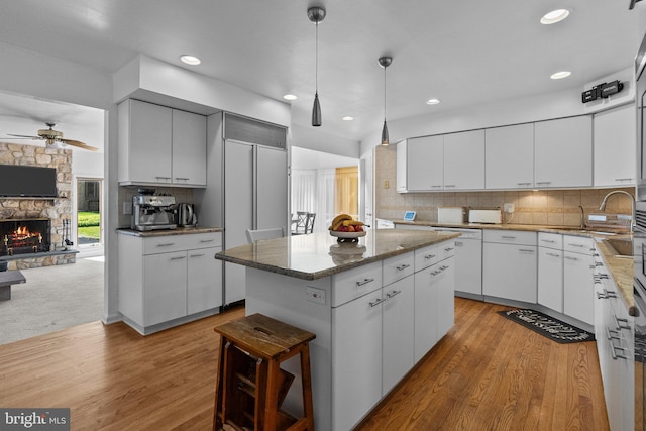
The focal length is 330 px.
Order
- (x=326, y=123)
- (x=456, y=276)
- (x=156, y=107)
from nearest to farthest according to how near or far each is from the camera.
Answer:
(x=156, y=107), (x=456, y=276), (x=326, y=123)

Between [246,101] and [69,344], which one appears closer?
[69,344]

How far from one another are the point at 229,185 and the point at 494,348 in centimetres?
292

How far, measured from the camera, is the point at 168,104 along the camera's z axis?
320 cm

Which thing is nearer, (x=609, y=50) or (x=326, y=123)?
(x=609, y=50)

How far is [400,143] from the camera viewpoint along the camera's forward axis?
498cm

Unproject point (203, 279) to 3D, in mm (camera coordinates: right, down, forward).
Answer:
(-1217, 647, 3328)

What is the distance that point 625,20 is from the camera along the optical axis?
224cm

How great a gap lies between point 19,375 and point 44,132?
357 centimetres

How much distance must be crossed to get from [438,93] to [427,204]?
1.78 m

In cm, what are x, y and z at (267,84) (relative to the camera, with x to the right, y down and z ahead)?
(-58, -138, 343)

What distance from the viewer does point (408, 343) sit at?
6.88 ft

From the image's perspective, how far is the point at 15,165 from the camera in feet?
18.9

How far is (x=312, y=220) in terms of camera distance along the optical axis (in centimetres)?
921

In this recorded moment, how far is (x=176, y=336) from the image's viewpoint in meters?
2.91

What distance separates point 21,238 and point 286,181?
5.36m

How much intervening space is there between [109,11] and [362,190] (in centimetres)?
484

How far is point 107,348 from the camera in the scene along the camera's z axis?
264 centimetres

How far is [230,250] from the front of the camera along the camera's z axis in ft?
6.36

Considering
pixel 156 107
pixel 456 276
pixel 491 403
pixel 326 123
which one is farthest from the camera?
pixel 326 123

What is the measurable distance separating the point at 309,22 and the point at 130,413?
2667 mm

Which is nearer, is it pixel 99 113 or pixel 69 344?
pixel 69 344

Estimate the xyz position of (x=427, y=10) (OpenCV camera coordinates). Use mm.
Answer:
(677, -1327, 2119)
